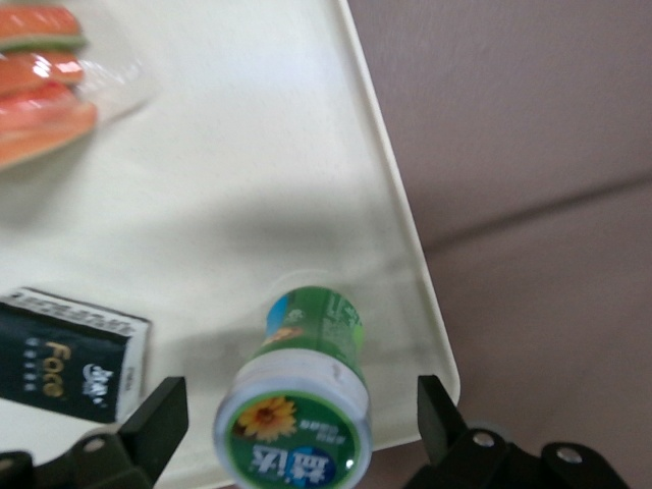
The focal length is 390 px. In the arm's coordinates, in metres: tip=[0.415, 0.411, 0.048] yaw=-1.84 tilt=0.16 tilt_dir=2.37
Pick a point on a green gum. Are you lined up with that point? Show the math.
Green gum: pixel (302, 402)
Where the gripper would land: (305, 379)
Offset right in the picture ≈ 0.003 m
Offset up in the picture ≈ 0.010 m (measured in the arm's xy plane; from this camera angle, the point appears below the landing spot)
Picture right, in the arm's axes = (cos(yaw), sin(yaw)) = (cos(-1.84), sin(-1.84)) = (-0.266, -0.964)
Picture up, in the arm's axes = (-sin(yaw), cos(yaw)) = (0.964, -0.266)
Move = offset right × picture right + offset up × picture up = 0.003 × (-0.266, -0.964) + 0.010 × (0.964, -0.266) = (0.009, -0.006) m
Goal = tip + move = (0.415, 0.411) + (0.009, -0.006) = (0.424, 0.405) m
Distance to move = √(0.009² + (-0.006)²) = 0.011 m
Lined up (within 0.02 m)? 0.011 < 0.02, so yes
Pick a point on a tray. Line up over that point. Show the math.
Tray: pixel (306, 153)
Where the gripper would land: (305, 379)
Offset right in the picture ≈ -0.004 m
Offset up in the picture ≈ 0.085 m
Picture right, in the arm's axes = (cos(yaw), sin(yaw)) = (cos(-1.84), sin(-1.84)) = (-0.266, -0.964)
Picture up, in the arm's axes = (-sin(yaw), cos(yaw)) = (0.964, -0.266)
Move = offset right × picture right + offset up × picture up = -0.004 × (-0.266, -0.964) + 0.085 × (0.964, -0.266) = (0.083, -0.019) m
Goal = tip + move = (0.415, 0.411) + (0.083, -0.019) = (0.498, 0.392) m
Distance to move = √(0.083² + (-0.019)²) = 0.085 m
Lined up to begin with (within 0.02 m)? 0.085 ≥ 0.02, so no
